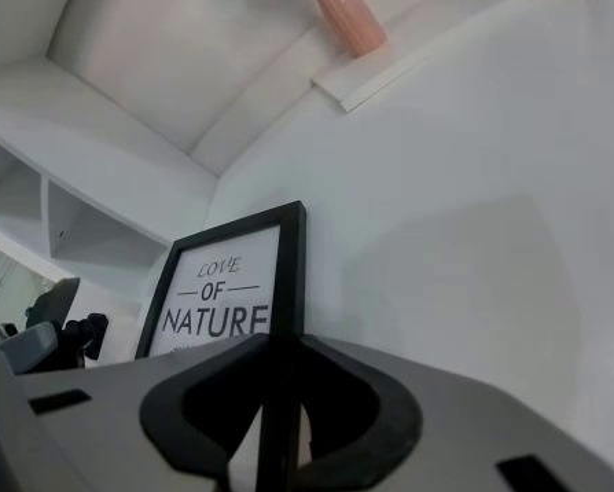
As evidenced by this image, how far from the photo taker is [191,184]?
0.358m

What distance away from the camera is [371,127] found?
0.161 m

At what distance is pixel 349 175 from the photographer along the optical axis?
0.152 m

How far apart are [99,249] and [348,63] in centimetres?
62.9

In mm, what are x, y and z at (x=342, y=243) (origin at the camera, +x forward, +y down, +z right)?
(128, -1, 22)

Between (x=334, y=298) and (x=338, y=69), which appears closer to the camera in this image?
(x=334, y=298)

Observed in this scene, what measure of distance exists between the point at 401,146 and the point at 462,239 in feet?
0.266

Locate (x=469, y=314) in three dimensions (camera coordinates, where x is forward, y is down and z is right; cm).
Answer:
(7.0, 2.7, 6.4)

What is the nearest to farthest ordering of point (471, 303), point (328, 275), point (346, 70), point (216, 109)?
1. point (471, 303)
2. point (328, 275)
3. point (346, 70)
4. point (216, 109)

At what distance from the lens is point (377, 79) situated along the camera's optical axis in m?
0.170

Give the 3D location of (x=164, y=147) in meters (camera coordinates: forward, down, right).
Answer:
(0.338, -0.198, -0.286)

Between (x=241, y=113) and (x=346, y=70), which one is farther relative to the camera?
(x=241, y=113)

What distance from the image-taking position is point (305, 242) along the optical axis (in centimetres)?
13.9

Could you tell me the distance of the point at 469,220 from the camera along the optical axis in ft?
0.278

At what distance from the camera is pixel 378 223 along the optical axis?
118 millimetres

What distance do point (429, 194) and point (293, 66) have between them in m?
0.356

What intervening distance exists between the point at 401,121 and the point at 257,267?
0.505ft

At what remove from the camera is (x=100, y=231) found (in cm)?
37.7

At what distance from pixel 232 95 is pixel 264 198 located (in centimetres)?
26.6

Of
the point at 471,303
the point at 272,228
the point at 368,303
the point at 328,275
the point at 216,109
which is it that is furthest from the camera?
the point at 216,109

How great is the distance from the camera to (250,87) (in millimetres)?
315

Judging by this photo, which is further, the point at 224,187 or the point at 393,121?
the point at 224,187

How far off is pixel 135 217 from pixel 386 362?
327 mm
